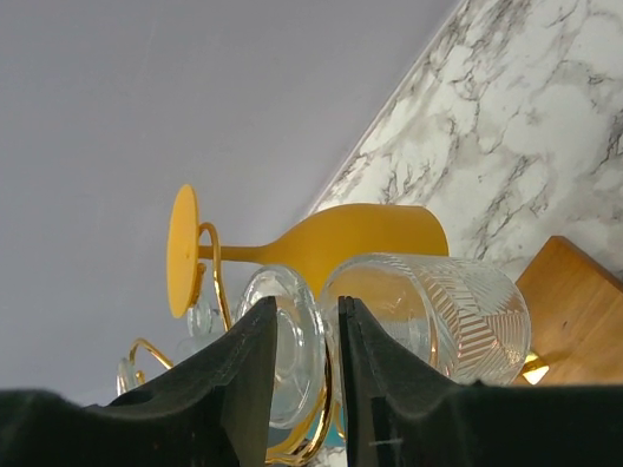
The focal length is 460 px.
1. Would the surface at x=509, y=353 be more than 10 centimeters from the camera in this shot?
yes
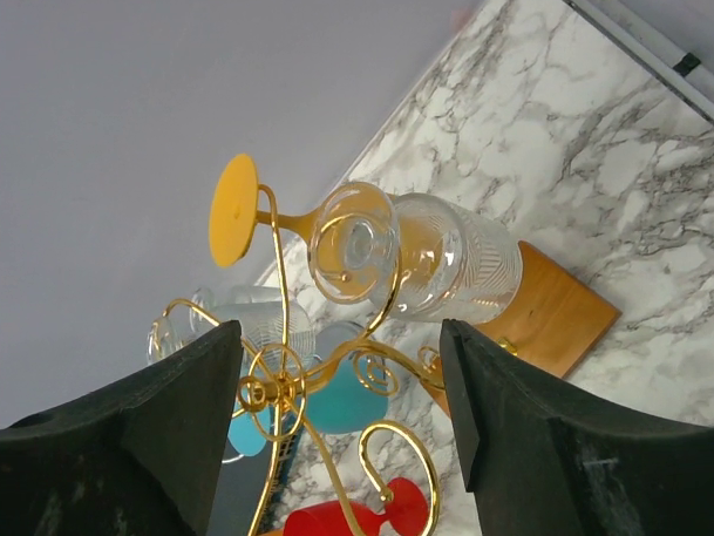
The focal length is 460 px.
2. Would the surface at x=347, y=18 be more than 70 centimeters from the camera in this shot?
no
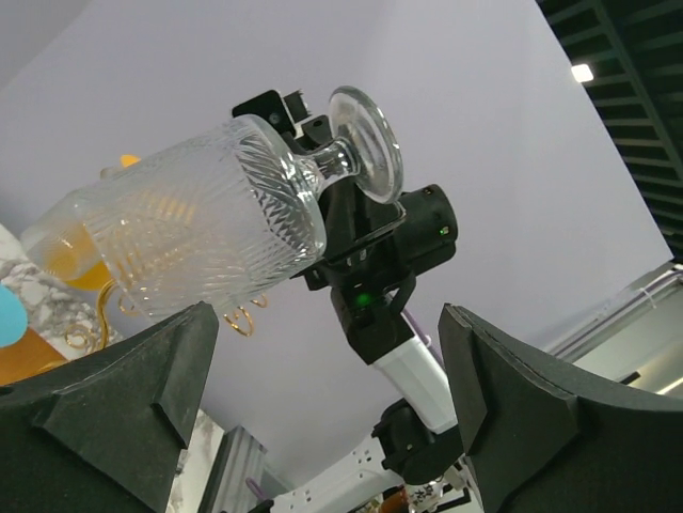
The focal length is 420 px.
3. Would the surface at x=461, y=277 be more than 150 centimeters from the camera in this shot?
no
